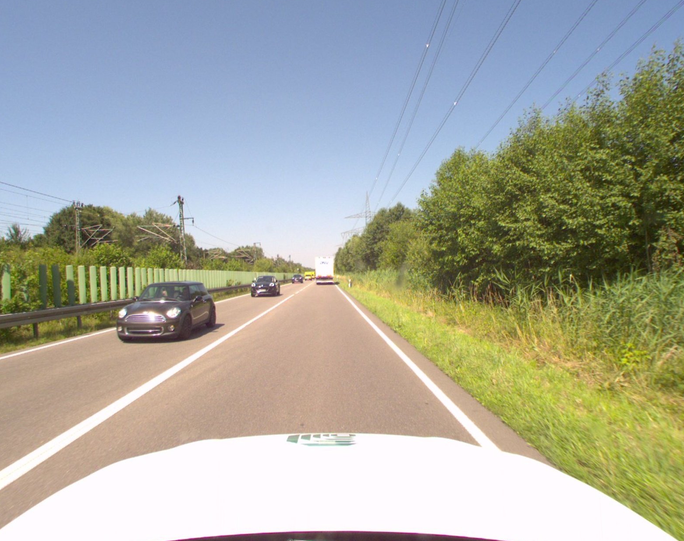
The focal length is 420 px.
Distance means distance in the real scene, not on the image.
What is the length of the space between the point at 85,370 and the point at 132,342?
121 inches

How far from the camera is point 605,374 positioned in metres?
6.25

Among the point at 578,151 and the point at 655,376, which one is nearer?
the point at 655,376

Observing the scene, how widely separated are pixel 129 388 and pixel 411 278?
2246 cm

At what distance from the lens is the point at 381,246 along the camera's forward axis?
40.3m

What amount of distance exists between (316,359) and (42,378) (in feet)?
14.3

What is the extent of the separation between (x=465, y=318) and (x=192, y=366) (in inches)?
317

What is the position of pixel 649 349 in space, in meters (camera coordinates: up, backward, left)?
(-0.97, -5.60, -3.84)

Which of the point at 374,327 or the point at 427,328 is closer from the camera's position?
the point at 427,328

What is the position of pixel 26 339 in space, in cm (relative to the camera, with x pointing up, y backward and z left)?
(-179, -1061, 827)

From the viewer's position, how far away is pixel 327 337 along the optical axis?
33.7 ft

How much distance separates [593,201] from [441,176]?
1371 centimetres

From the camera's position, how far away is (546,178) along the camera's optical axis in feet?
34.5

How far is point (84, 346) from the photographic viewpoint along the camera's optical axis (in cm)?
936

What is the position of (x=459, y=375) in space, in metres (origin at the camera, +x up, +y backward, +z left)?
(-1.48, -6.19, -1.66)

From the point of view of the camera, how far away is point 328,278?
204 feet

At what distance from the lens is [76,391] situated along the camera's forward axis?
555 centimetres

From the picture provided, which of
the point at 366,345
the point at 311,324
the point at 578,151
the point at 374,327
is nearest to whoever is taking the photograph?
the point at 366,345

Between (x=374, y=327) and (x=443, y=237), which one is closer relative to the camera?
(x=374, y=327)

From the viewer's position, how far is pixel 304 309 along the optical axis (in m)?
18.6

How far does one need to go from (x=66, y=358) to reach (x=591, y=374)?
902 cm

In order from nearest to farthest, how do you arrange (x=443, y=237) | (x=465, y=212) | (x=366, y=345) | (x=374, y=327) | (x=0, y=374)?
(x=0, y=374)
(x=366, y=345)
(x=374, y=327)
(x=465, y=212)
(x=443, y=237)

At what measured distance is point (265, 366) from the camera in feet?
23.2
